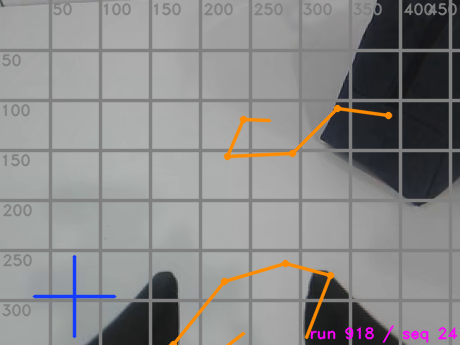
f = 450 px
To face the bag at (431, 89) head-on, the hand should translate 155 mm to the right and 13 mm up.
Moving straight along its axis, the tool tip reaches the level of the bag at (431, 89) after 269 mm.
